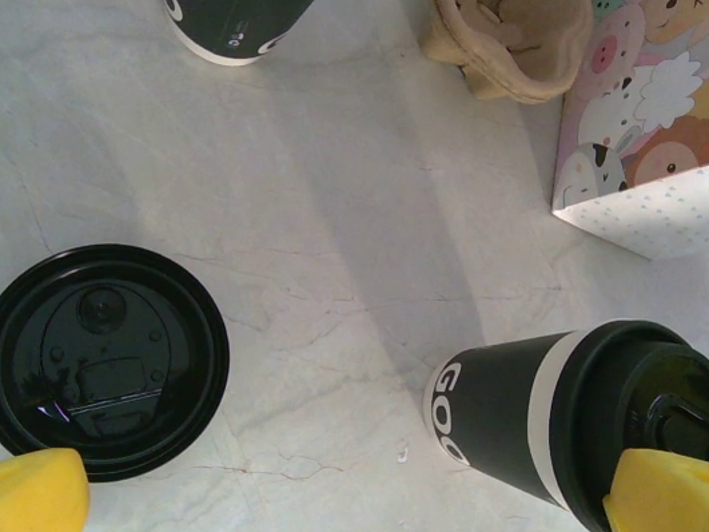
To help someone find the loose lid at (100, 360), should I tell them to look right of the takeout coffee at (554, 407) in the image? No.
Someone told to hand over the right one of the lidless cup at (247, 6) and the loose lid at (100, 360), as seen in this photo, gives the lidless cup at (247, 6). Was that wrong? No.
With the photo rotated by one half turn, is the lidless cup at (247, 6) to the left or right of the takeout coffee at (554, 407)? Right.
